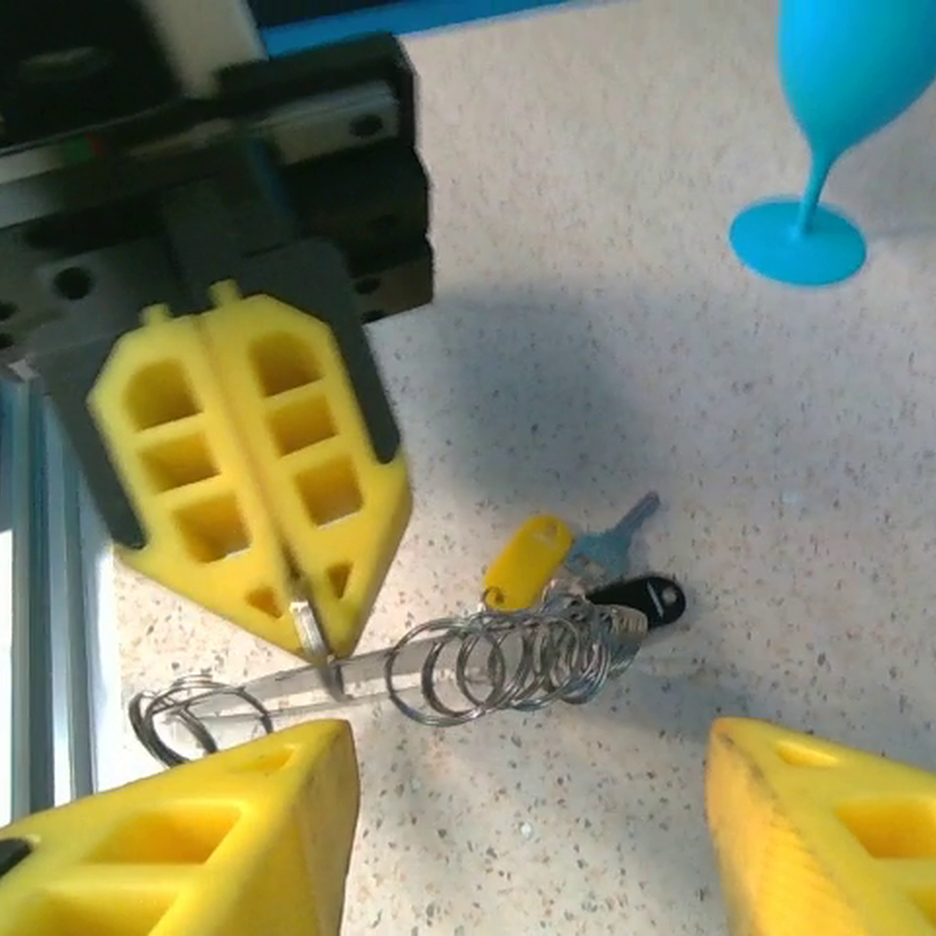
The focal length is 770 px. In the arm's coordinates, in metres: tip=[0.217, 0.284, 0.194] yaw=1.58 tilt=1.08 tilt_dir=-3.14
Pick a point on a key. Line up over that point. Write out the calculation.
Key: at (597, 560)
Where the gripper would land: (530, 919)
Error right in the image: about 0.029 m
Error up in the image: about 0.128 m
Image right, in the arm's axes = (cos(yaw), sin(yaw)) = (cos(1.58), sin(1.58)) = (-0.009, 1.000)
Image up, in the arm's axes = (-sin(yaw), cos(yaw)) = (-1.000, -0.009)
Move = error right * image right + error up * image up = 0.029 * (-0.009, 1.000) + 0.128 * (-1.000, -0.009) = (-0.128, 0.028) m
Target = tip + move = (0.217, 0.284) + (-0.128, 0.028) = (0.089, 0.312) m
Distance to move = sqrt((-0.128)^2 + 0.028^2) = 0.131 m
Lined up already (within 0.02 m)? 0.131 >= 0.02, so no
